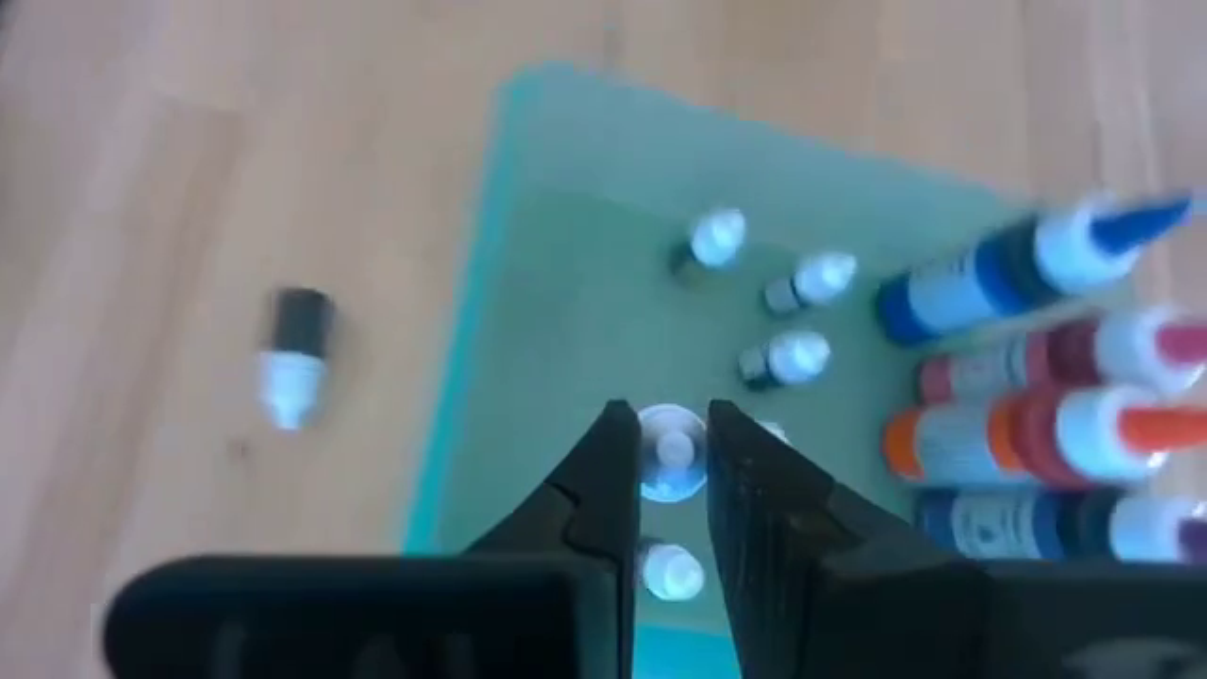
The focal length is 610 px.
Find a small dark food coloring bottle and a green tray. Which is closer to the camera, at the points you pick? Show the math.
Small dark food coloring bottle: at (291, 357), depth ≈ 20.5 cm
Green tray: at (617, 161), depth ≈ 27.4 cm
Depths: 20.5 < 27.4
Answer: small dark food coloring bottle
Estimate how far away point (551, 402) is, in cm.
24.2
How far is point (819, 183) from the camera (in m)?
0.300
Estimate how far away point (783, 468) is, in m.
0.078
